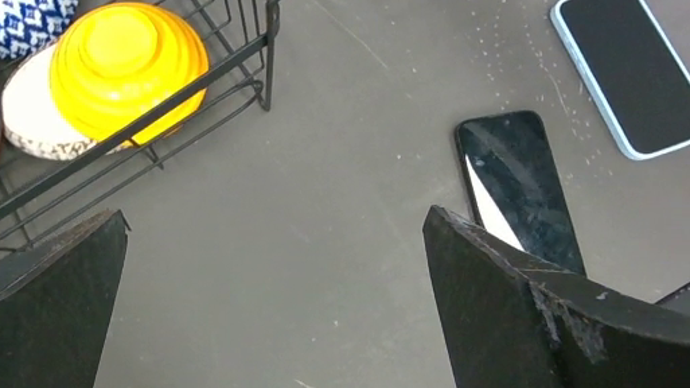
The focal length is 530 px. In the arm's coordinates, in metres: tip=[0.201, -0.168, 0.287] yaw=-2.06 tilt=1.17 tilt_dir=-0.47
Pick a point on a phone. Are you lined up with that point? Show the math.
Phone: at (518, 201)
Spot straight below the gripper: (287, 283)
Gap right in the image ≈ 0.182 m
Gap up in the image ≈ 0.062 m
Image right, in the arm's axes = (cos(yaw), sin(yaw)) = (cos(-2.06), sin(-2.06)) = (-0.470, -0.883)
Image up, in the arm's axes = (-sin(yaw), cos(yaw)) = (0.883, -0.470)
Move = gap right × image right + gap up × image up = 0.182 × (-0.470, -0.883) + 0.062 × (0.883, -0.470) = (-0.031, -0.190) m
Target = tip + move = (0.201, -0.168) + (-0.031, -0.190) = (0.170, -0.358) m
Distance to move = √((-0.031)² + (-0.190)²) = 0.193 m
Lined up (within 0.02 m)? 0.193 ≥ 0.02, so no
